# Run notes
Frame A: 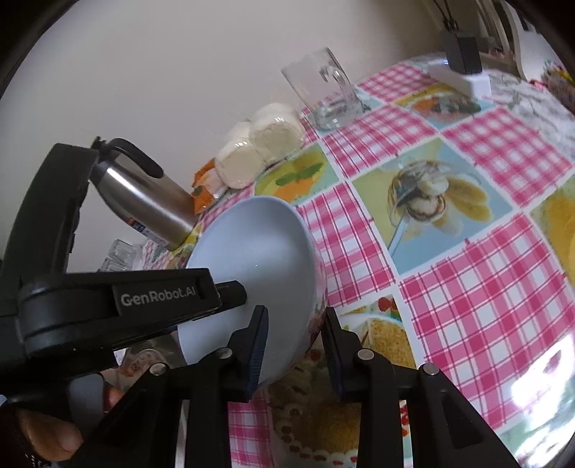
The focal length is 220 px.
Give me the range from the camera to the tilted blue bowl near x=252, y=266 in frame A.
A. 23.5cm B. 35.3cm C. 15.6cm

C

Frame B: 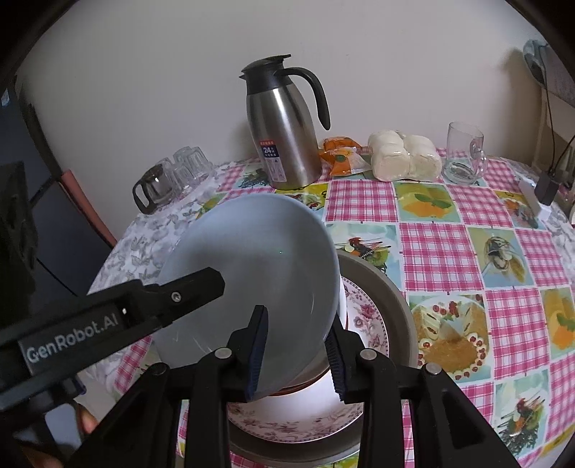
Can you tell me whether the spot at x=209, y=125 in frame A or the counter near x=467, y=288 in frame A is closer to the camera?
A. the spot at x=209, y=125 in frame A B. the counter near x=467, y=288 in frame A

B

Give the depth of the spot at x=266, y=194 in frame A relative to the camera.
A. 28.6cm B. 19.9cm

A

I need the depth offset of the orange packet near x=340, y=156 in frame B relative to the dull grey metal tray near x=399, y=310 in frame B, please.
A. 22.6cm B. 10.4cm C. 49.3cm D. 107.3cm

A

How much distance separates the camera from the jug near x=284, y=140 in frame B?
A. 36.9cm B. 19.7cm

A

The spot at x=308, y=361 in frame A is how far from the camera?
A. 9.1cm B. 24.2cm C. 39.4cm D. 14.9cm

D

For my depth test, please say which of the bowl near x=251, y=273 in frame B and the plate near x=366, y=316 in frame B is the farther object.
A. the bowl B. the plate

B

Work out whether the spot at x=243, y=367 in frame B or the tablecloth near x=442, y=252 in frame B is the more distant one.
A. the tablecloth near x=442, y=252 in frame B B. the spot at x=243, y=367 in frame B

A

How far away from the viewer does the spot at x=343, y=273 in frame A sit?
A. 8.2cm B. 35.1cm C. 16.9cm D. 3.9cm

C

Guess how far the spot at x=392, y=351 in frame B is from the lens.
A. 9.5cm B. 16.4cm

B

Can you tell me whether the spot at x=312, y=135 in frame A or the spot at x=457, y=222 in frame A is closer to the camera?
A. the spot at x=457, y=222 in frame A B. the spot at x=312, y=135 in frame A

A

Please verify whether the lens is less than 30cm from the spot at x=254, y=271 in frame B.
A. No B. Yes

B

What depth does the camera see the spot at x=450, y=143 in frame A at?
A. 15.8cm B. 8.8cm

A

